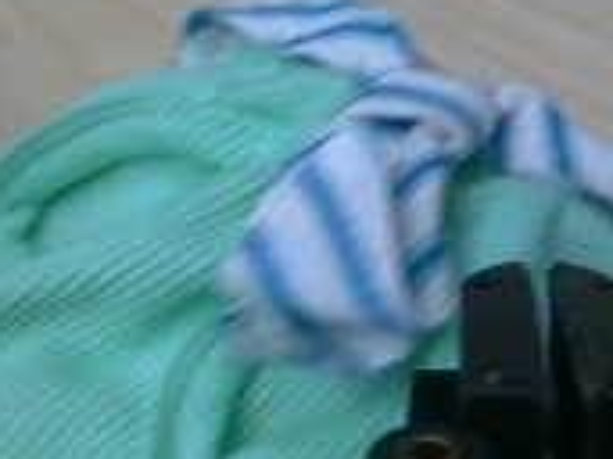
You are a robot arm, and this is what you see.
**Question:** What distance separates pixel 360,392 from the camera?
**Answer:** 10.8 cm

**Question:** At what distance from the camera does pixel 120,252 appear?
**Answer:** 12.7 cm

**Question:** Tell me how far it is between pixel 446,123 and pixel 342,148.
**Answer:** 1.7 cm

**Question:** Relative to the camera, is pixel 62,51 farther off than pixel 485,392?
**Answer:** Yes

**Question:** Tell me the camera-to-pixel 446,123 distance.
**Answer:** 11.6 cm

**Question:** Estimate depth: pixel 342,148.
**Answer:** 11.1 cm

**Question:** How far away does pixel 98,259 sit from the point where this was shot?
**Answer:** 12.8 cm

